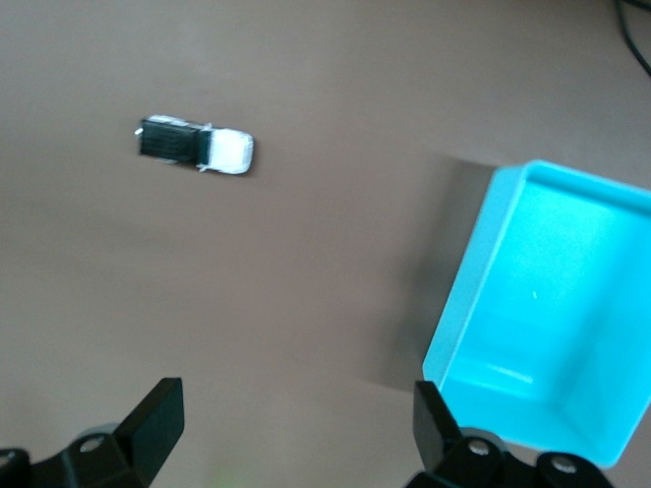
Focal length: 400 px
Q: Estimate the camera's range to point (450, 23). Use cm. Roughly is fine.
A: Approximately 46 centimeters
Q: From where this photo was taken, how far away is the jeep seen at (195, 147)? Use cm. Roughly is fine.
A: Approximately 45 centimeters
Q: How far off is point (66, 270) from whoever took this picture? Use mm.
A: Approximately 545 millimeters
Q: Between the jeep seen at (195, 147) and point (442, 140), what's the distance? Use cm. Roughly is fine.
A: Approximately 30 centimeters
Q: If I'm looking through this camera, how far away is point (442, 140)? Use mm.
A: Approximately 489 millimeters
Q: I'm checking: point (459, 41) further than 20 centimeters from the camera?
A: Yes
